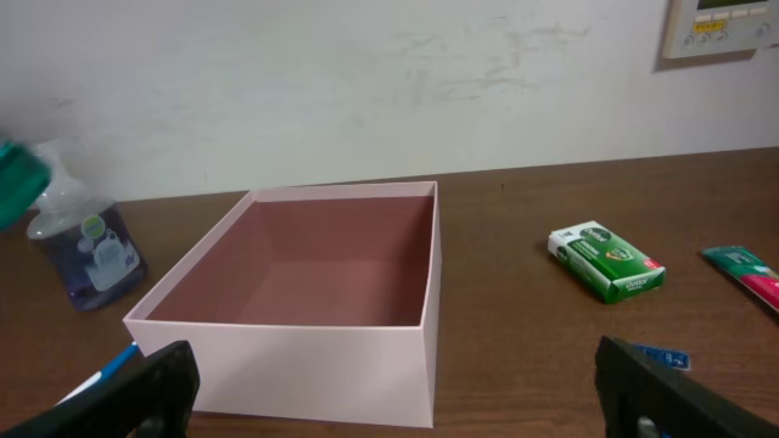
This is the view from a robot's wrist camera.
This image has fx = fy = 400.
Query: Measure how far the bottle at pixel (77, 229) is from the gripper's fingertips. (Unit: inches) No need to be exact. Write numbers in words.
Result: seventeen inches
